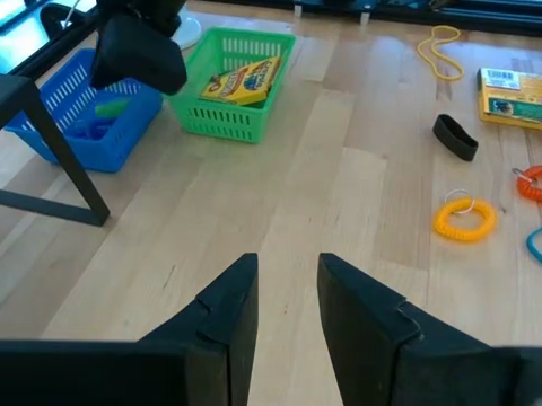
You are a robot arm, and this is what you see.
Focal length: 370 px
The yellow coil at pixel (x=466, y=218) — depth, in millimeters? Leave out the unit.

344

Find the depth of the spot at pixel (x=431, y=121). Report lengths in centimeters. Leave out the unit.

43

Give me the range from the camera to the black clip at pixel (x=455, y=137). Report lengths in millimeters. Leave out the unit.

395

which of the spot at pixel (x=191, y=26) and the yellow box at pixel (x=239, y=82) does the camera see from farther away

spot at pixel (x=191, y=26)

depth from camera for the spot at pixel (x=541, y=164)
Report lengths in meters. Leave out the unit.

0.39

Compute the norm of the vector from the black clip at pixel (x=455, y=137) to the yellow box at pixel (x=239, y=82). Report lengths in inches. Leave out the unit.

10

